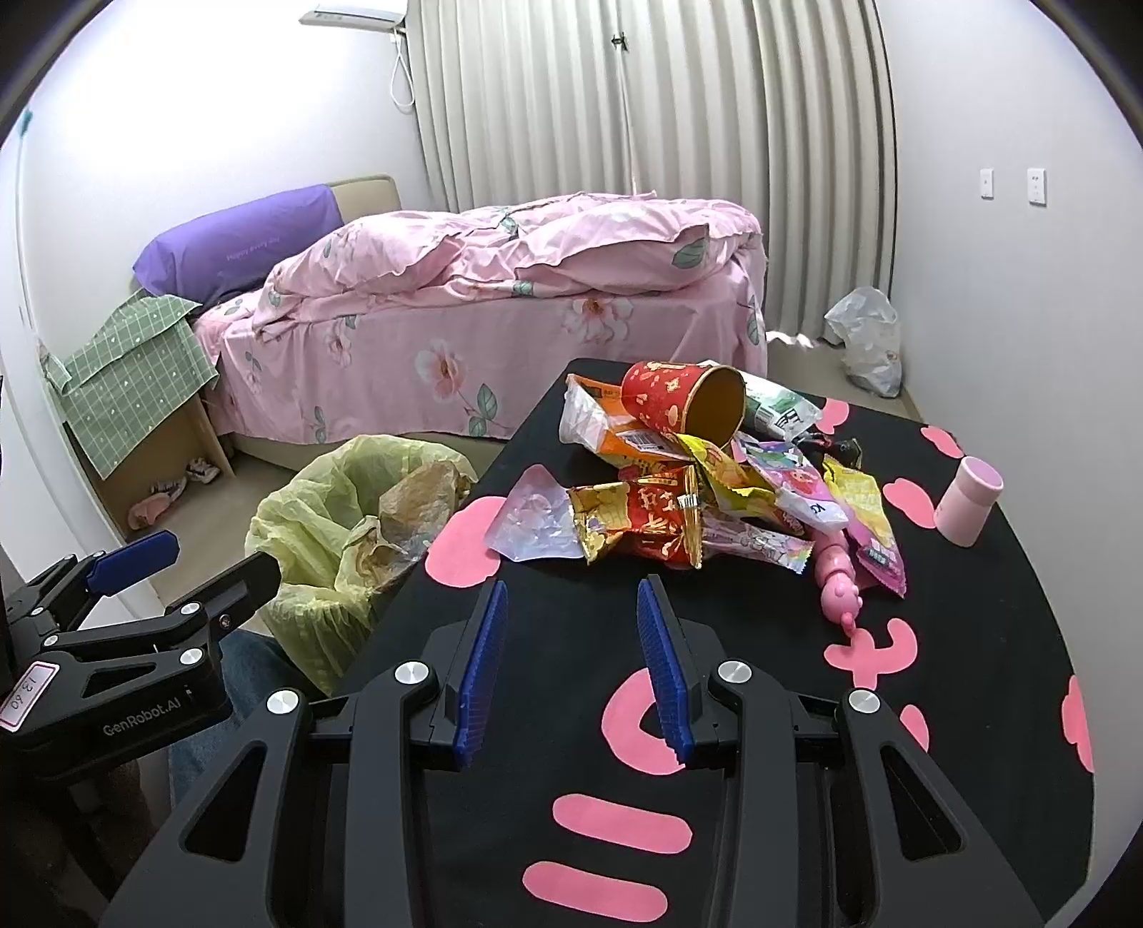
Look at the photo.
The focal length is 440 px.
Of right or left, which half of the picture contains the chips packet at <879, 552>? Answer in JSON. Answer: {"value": "right"}
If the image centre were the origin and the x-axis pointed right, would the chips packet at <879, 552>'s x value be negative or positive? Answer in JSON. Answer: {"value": "positive"}
